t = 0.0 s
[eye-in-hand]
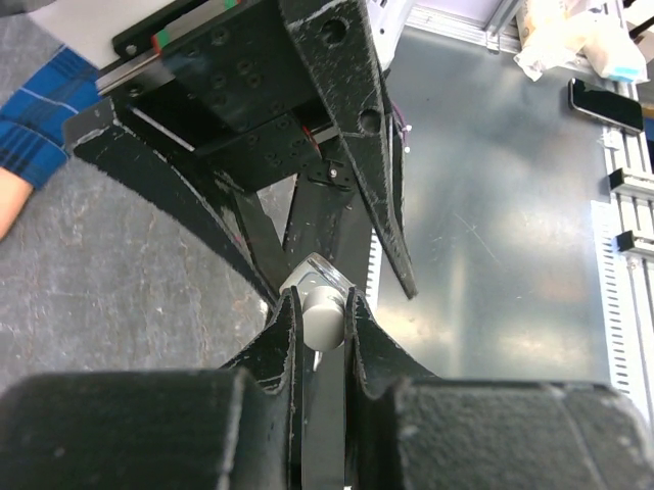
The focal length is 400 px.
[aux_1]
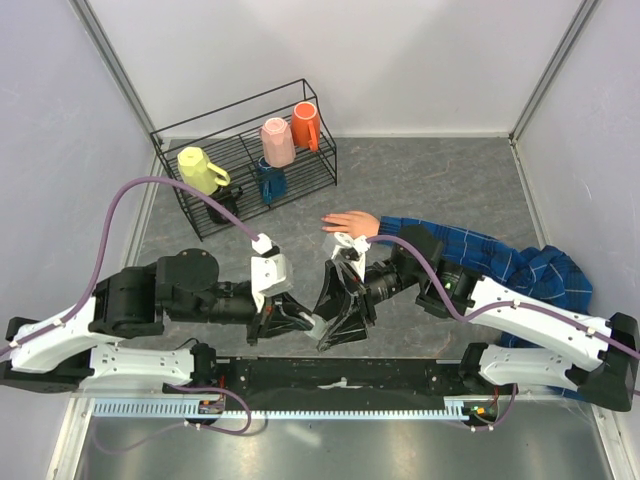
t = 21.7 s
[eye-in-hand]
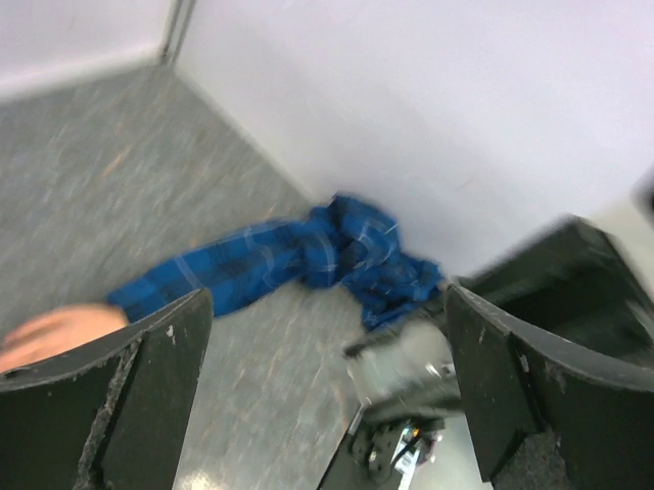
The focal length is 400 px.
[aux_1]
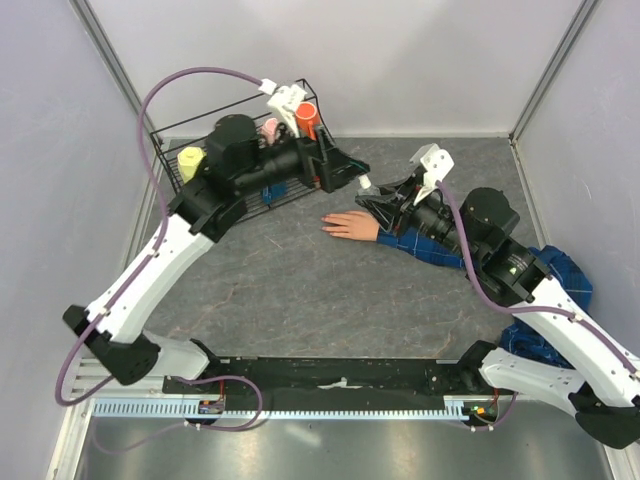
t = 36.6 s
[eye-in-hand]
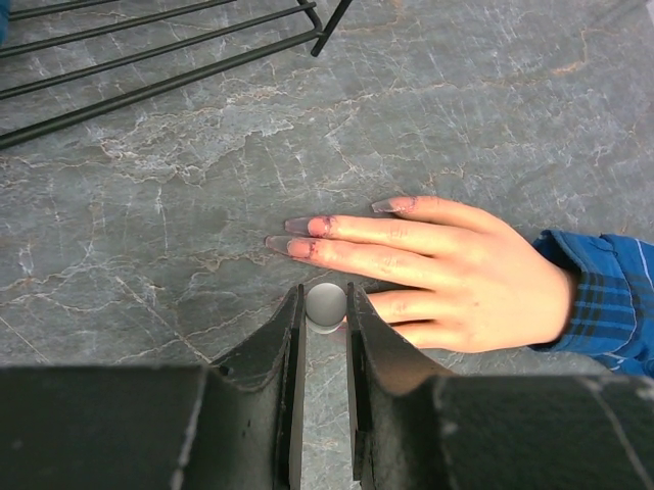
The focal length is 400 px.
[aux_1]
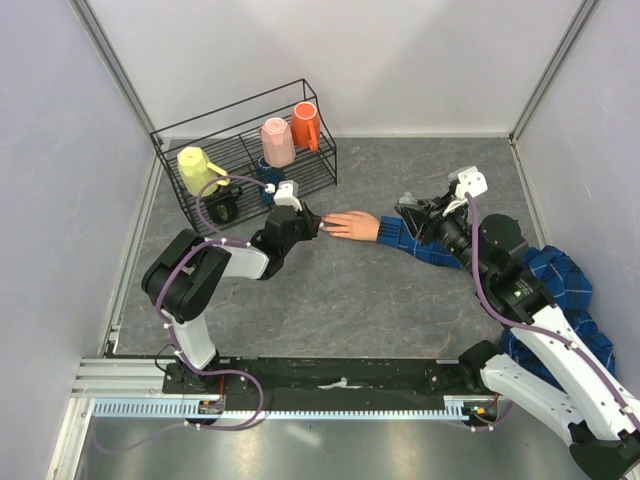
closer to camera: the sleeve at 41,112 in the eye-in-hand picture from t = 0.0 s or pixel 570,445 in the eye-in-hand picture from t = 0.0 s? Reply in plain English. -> It's pixel 570,445 in the eye-in-hand picture from t = 0.0 s.
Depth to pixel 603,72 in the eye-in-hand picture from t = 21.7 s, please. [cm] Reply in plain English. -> The depth is 54.6 cm.
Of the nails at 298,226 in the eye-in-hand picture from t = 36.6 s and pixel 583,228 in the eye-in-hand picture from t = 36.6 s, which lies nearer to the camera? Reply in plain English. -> It looks like the nails at 298,226 in the eye-in-hand picture from t = 36.6 s is nearer.
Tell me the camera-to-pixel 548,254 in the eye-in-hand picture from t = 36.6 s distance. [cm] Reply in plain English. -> 25.4 cm or so.
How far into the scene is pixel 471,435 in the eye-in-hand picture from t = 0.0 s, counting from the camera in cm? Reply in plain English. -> Estimated at 3.1 cm.
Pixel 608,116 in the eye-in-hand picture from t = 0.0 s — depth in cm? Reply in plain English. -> Estimated at 70.6 cm.
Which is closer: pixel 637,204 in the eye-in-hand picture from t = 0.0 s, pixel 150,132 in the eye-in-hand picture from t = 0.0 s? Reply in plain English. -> Pixel 150,132 in the eye-in-hand picture from t = 0.0 s is closer.
